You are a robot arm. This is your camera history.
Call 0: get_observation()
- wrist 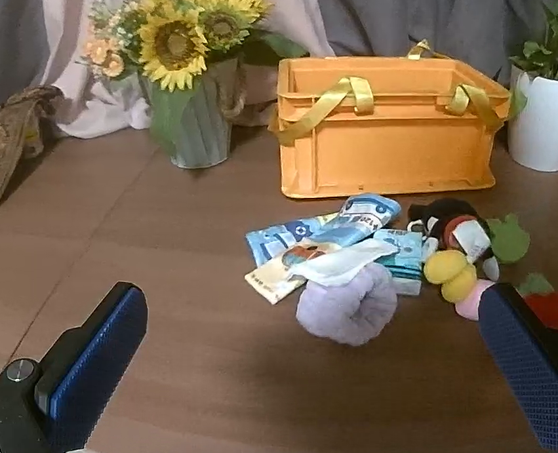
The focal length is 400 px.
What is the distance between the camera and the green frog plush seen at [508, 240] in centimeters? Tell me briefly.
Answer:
Roughly 37.4cm.
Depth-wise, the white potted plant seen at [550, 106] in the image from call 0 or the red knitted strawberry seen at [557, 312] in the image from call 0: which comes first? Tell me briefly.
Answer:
The red knitted strawberry is in front.
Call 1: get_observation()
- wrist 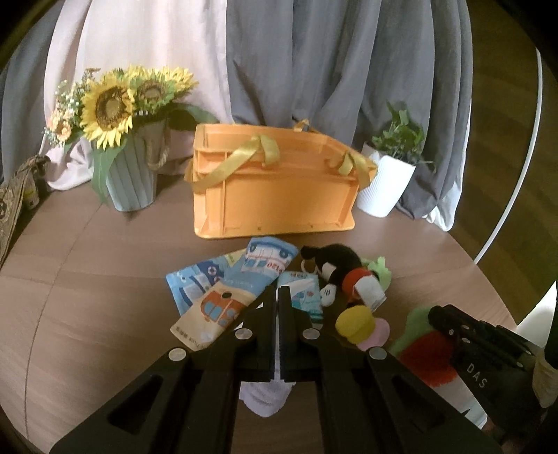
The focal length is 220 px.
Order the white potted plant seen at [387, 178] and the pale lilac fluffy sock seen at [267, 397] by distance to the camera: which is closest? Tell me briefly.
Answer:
The pale lilac fluffy sock, it seems.
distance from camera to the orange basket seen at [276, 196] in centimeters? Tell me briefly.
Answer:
I'd say 30.7cm.
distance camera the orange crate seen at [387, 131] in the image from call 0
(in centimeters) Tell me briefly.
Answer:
Approximately 45.4cm.
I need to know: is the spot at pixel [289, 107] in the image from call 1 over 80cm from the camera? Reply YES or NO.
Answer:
NO
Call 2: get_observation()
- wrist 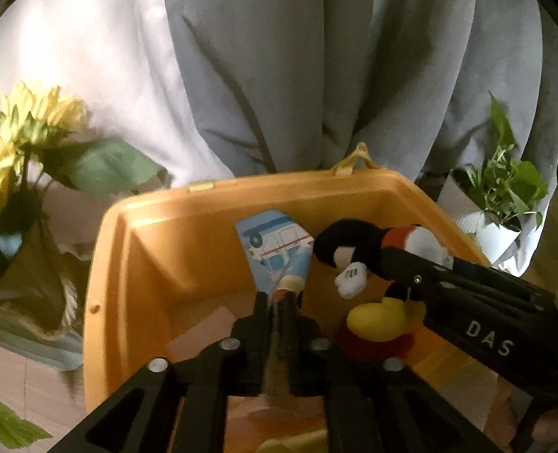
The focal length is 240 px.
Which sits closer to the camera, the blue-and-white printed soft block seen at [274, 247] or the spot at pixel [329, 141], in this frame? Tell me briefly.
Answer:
That would be the blue-and-white printed soft block seen at [274, 247].
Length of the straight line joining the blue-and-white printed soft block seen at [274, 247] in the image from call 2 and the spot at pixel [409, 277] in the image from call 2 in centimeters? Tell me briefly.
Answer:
Just about 9.4cm.
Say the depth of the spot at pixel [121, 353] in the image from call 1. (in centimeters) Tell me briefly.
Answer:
Estimated at 15.4cm.
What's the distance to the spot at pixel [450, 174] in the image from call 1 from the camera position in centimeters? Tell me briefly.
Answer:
Looks like 44.0cm.
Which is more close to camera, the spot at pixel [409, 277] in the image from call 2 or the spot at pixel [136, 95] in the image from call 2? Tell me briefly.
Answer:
The closer one is the spot at pixel [409, 277] in the image from call 2.
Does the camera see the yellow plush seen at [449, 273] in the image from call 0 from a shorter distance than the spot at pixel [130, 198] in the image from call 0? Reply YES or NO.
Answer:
YES
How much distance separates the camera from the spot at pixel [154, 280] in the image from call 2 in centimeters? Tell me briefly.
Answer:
About 18.0cm.
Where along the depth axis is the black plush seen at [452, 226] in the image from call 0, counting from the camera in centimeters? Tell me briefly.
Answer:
Roughly 34.9cm from the viewpoint.
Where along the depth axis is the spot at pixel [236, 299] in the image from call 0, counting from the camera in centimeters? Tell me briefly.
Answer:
38.1cm, roughly.
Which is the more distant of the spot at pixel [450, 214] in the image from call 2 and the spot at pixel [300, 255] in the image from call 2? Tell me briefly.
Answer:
My answer is the spot at pixel [450, 214] in the image from call 2.
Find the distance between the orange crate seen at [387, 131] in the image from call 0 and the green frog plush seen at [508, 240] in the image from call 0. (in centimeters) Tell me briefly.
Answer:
The distance is about 18.9cm.
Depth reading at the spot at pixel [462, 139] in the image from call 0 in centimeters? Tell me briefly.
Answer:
Looks like 45.9cm.
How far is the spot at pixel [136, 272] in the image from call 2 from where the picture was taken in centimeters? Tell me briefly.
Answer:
Close to 14.3cm.
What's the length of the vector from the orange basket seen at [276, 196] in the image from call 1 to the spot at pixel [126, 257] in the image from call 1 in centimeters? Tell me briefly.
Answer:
They're about 24.0cm apart.
